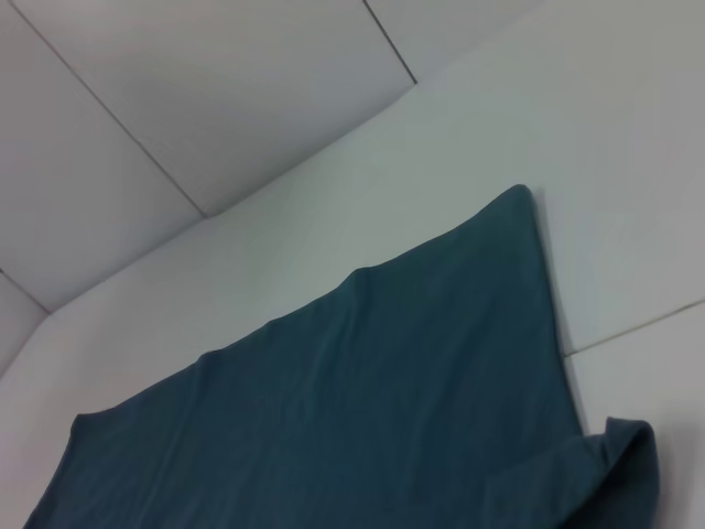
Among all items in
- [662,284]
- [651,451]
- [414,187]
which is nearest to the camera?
[651,451]

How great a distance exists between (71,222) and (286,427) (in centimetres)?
76.1

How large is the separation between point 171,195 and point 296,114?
0.253 metres

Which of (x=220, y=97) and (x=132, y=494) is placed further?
(x=220, y=97)

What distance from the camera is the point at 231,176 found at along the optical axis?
1.007 m

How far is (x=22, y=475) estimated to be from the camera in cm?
74.0

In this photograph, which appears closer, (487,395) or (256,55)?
(487,395)

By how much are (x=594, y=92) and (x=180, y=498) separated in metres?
0.475

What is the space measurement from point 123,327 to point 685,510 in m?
0.775

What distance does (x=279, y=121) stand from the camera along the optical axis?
945 mm

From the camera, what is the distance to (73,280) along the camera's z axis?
3.838ft

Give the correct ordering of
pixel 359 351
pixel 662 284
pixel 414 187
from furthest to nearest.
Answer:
pixel 414 187 → pixel 359 351 → pixel 662 284

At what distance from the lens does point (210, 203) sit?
3.412 feet

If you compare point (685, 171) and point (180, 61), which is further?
point (180, 61)

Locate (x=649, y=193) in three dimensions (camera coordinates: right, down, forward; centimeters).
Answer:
(18.6, -4.7, 43.2)

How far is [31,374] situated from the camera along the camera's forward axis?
39.59 inches

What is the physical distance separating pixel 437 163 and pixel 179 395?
340mm

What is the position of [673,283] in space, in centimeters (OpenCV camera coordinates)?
(17.0, 0.9, 36.3)

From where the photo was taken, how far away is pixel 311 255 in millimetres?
696

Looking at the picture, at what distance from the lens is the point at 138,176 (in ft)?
3.371

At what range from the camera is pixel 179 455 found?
21.84 inches

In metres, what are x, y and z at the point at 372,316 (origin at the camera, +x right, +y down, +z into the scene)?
(0.011, 0.040, 0.526)

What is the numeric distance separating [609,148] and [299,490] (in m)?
0.330
